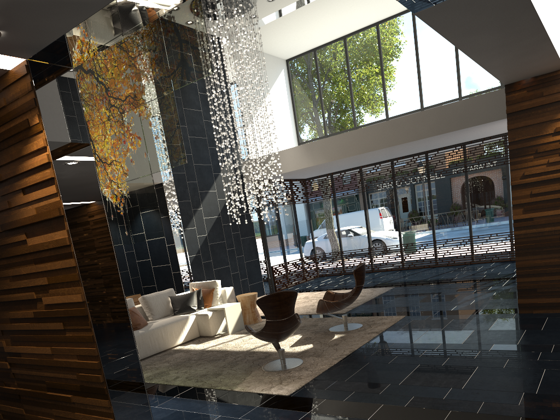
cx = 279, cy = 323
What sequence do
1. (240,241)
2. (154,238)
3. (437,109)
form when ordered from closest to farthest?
(154,238) → (437,109) → (240,241)

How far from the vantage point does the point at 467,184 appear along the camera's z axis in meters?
11.0

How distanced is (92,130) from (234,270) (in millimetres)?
6465

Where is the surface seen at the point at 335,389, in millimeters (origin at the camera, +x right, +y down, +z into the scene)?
(530, 634, 4503)

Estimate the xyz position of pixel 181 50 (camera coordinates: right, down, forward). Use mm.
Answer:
(-771, -2130, 3683)

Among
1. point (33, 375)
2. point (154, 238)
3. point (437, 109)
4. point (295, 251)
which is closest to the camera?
point (33, 375)

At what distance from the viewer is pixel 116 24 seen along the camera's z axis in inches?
102

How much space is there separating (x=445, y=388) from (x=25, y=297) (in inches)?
137

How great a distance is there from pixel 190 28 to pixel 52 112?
1.34 meters

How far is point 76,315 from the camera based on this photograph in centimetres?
318

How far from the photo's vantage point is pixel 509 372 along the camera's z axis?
13.8 ft

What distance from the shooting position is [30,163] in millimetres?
3046

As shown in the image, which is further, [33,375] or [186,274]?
[186,274]

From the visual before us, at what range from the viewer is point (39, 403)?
12.6 feet

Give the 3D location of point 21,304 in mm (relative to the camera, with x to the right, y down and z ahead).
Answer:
(-1988, -146, 3620)

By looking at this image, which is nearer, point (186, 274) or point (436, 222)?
point (186, 274)

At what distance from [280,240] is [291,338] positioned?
6064mm

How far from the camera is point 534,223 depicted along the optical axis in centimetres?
579

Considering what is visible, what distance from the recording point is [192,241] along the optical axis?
985 centimetres

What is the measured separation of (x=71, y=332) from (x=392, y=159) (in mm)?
10357

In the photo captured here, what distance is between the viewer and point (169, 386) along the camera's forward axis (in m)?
5.45

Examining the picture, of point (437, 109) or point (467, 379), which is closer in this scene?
point (467, 379)

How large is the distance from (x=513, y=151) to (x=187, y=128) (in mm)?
6531
